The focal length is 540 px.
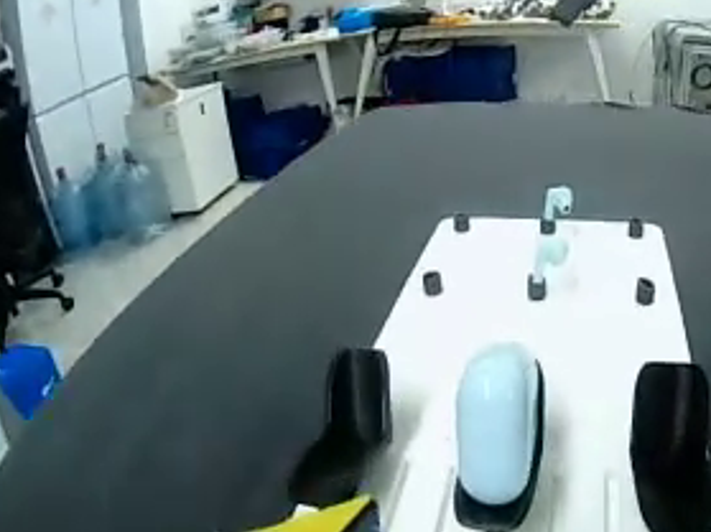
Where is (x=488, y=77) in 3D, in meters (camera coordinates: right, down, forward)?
(0.658, -1.029, 2.737)

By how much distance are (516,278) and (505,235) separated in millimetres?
57

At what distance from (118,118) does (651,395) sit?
12.001 ft

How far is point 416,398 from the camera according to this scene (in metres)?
0.24

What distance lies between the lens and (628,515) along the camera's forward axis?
0.16m

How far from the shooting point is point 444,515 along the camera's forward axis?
180mm

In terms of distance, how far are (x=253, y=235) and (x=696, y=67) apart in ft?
8.64

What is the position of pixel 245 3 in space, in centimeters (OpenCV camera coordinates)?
(-90.7, -178.1, 342.7)

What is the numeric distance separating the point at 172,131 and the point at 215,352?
8.523 ft

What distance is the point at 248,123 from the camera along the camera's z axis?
3.17 meters

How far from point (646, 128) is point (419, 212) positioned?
0.34 m

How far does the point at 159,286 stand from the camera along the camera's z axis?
421 mm

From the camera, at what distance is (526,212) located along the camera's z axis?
40.1 cm

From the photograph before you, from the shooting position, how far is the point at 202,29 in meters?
3.31

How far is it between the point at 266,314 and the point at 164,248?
2.43 m

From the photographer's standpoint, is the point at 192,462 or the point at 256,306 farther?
the point at 256,306

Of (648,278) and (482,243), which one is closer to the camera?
(648,278)

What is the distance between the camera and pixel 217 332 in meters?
0.34

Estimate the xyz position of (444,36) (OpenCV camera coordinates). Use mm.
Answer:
(377, -1165, 2552)

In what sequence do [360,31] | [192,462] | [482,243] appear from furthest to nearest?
[360,31]
[482,243]
[192,462]

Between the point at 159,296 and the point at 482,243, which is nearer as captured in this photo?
the point at 482,243

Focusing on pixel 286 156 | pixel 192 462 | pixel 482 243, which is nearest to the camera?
pixel 192 462

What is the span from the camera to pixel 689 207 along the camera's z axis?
0.36 m
